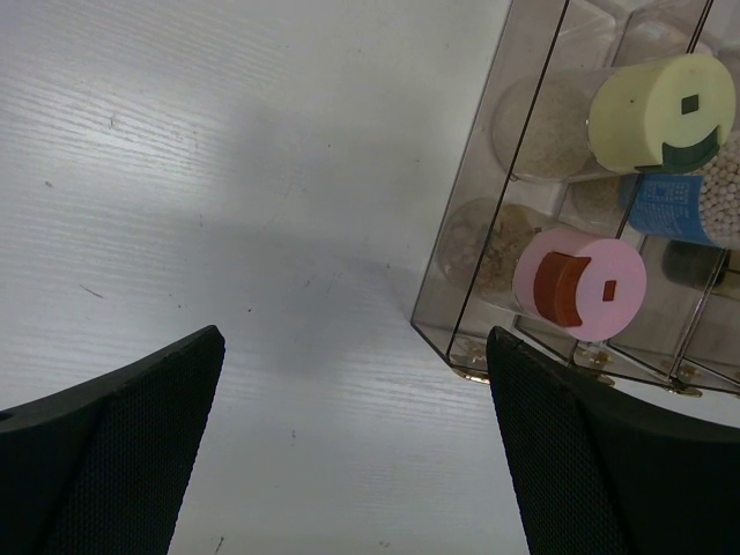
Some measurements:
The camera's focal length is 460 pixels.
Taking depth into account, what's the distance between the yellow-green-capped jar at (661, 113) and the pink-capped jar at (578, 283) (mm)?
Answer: roughly 75 millimeters
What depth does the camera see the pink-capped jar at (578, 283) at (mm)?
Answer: Maybe 191 millimeters.
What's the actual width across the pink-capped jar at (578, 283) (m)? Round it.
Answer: Just about 0.05 meters.
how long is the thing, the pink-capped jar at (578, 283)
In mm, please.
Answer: I'd put the pink-capped jar at (578, 283) at 117 millimeters.
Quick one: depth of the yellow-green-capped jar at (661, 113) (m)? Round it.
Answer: Around 0.18 meters.
